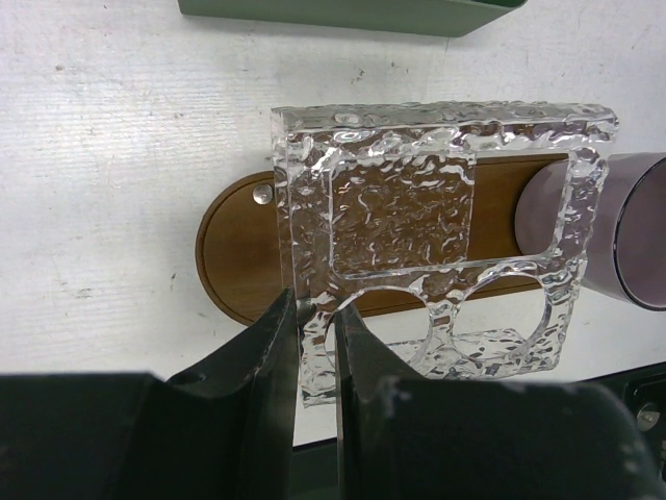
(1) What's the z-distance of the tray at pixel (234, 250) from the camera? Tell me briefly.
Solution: Somewhere near 24.5 cm.
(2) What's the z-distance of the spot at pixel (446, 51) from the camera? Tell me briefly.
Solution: Somewhere near 28.6 cm.
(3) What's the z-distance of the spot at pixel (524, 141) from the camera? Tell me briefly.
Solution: Somewhere near 11.8 cm.
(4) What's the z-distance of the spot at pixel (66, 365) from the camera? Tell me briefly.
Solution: Somewhere near 25.6 cm.
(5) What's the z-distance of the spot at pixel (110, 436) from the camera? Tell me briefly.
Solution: Somewhere near 3.1 cm.
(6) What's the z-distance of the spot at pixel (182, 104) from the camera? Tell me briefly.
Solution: Somewhere near 24.7 cm.
